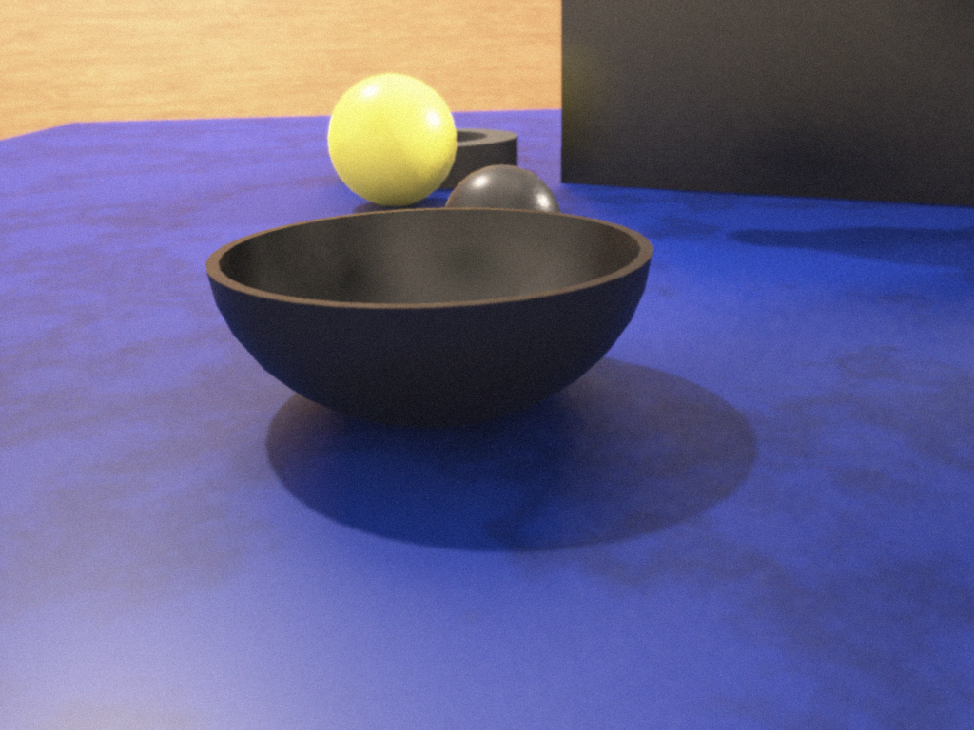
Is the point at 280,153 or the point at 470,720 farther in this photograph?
the point at 280,153

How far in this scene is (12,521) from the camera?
182 mm

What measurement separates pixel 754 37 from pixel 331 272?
1.047ft

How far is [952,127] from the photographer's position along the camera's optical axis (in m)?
0.458

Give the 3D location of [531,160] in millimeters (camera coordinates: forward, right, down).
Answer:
(663, 31, -145)

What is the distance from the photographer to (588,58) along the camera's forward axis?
0.530 m

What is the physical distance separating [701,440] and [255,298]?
101 mm

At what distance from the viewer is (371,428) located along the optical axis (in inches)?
8.69

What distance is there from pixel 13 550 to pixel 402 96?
33.9cm

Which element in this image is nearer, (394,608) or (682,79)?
(394,608)

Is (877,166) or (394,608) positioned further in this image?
(877,166)

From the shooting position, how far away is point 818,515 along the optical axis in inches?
6.96

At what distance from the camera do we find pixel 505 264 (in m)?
0.274

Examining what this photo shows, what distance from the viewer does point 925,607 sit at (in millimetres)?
148

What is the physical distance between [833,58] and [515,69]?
9.890 feet

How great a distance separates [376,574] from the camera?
161 millimetres

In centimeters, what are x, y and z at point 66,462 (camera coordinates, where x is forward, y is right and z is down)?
(20.7, -9.3, 2.1)
